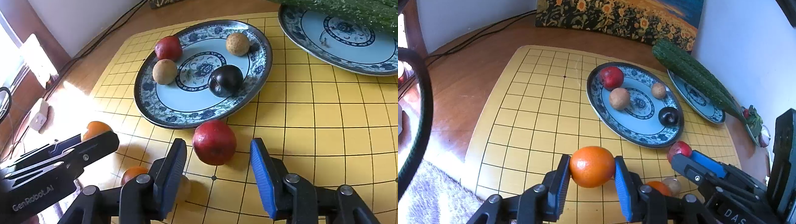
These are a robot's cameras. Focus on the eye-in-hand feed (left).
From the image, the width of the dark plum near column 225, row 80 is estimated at 1.2 inches.
